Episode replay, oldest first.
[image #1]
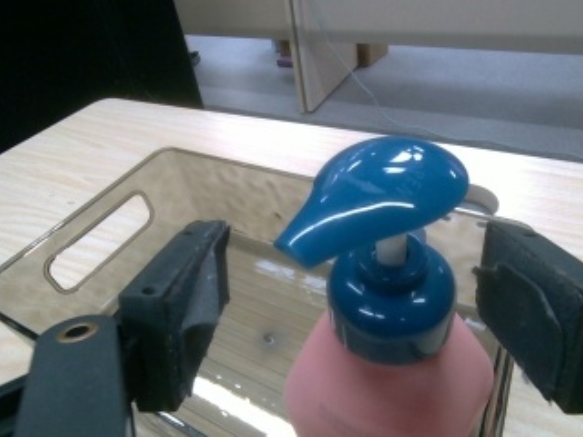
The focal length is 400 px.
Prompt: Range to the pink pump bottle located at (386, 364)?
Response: 114 millimeters

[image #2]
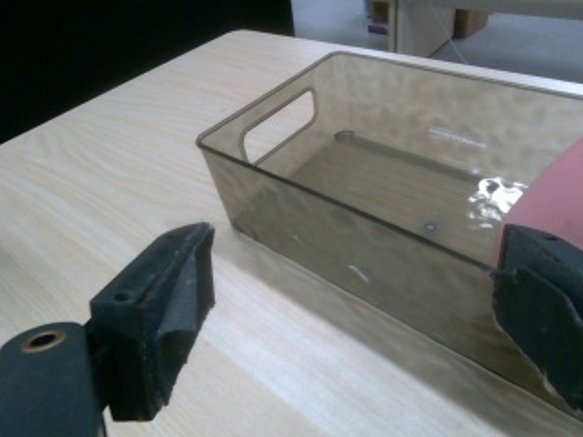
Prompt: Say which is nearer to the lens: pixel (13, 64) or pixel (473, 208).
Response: Pixel (473, 208)

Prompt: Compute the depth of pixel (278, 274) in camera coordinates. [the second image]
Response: 266 millimeters

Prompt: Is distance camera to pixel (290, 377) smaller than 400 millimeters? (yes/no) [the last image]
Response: Yes

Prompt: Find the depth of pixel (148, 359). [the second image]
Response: 69 millimeters

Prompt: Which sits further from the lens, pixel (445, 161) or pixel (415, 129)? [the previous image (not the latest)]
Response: Pixel (415, 129)

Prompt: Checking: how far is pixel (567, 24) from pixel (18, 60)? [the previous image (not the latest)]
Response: 1588 millimeters

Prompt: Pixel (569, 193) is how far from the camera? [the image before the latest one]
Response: 316 millimeters

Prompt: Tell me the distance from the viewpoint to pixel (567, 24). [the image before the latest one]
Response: 1176 millimeters

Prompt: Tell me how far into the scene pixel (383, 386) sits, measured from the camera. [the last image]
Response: 201 millimeters

